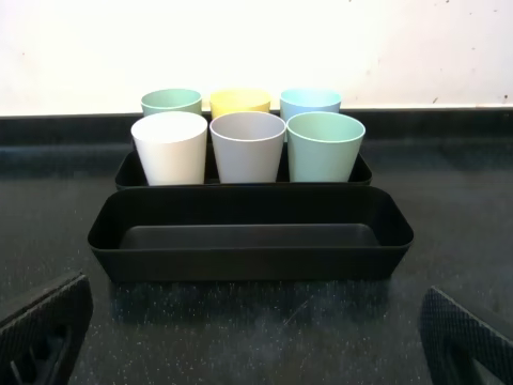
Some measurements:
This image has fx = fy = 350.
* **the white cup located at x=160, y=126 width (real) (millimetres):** 67
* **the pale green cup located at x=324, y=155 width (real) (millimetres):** 66
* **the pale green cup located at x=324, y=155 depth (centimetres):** 32.3
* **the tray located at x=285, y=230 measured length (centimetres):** 26.0
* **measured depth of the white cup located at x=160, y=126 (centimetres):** 35.7
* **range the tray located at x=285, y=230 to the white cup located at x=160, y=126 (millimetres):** 165
